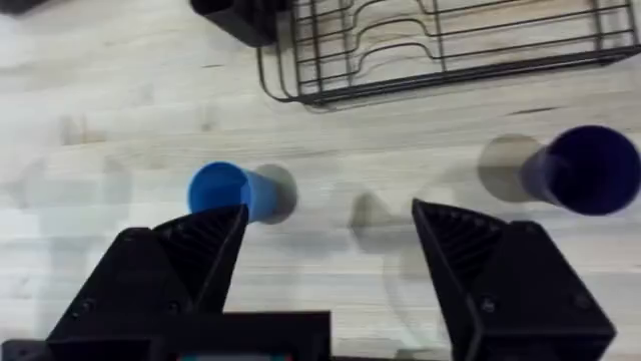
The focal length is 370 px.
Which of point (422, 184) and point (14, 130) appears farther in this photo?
point (14, 130)

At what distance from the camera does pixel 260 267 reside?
47.7cm

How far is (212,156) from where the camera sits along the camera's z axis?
1.641 ft

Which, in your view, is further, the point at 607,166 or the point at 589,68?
the point at 589,68

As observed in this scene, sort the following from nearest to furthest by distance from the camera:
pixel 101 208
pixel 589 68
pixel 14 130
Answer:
1. pixel 589 68
2. pixel 101 208
3. pixel 14 130

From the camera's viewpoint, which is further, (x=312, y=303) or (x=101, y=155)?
(x=101, y=155)

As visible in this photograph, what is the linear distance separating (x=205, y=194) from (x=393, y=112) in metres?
0.242

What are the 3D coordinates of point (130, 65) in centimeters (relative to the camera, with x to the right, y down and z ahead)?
(-28.6, -16.1, 53.8)

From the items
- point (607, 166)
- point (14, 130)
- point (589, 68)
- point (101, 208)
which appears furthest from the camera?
point (14, 130)

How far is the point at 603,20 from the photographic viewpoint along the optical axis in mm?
397

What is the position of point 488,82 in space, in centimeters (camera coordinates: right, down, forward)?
(18.9, -10.7, 42.4)

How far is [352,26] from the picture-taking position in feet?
1.517

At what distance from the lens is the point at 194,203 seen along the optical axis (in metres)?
0.404

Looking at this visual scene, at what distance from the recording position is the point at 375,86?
43.8 centimetres

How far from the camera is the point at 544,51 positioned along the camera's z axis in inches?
16.16

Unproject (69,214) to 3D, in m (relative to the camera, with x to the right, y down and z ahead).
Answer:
(-0.385, 0.058, 0.552)

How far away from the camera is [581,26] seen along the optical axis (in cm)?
40.3

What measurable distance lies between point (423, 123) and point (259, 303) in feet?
1.005

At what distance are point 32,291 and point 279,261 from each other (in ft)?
1.335

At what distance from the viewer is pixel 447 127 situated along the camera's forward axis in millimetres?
432

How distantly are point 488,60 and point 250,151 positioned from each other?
31.2 centimetres

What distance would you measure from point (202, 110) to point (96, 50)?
0.208 meters

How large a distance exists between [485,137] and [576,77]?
0.375ft
